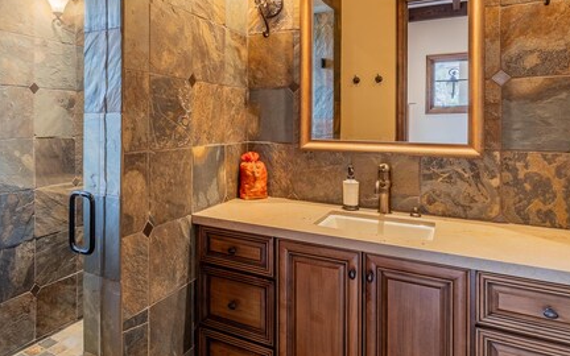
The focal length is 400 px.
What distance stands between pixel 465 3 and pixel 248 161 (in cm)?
127

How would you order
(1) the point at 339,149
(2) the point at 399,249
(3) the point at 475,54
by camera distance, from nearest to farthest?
(2) the point at 399,249
(3) the point at 475,54
(1) the point at 339,149

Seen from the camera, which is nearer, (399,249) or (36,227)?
(399,249)

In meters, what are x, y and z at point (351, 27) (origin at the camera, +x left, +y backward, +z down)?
(-0.33, -2.06, -0.76)

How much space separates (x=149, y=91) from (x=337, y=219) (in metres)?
1.03

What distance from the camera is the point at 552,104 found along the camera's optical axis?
5.50ft

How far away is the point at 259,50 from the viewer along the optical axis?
2252 millimetres

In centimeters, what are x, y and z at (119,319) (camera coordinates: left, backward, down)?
(62, -147, 53)

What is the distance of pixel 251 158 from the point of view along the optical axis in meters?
2.24

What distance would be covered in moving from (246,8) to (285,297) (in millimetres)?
1567

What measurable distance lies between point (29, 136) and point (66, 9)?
31.4 inches

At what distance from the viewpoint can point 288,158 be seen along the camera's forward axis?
223cm

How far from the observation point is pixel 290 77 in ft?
7.16

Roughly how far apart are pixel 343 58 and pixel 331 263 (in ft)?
3.54

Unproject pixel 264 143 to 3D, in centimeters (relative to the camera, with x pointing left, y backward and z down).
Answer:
(12, -228, -20)

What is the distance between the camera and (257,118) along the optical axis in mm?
2278

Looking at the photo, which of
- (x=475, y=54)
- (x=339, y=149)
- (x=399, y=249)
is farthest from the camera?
(x=339, y=149)

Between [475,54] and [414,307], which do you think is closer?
[414,307]

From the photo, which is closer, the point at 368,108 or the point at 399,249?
the point at 399,249

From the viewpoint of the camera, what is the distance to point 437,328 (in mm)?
1396

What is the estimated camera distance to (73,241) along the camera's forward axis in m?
1.53

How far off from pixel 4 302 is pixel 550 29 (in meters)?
3.00

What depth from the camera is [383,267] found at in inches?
58.1
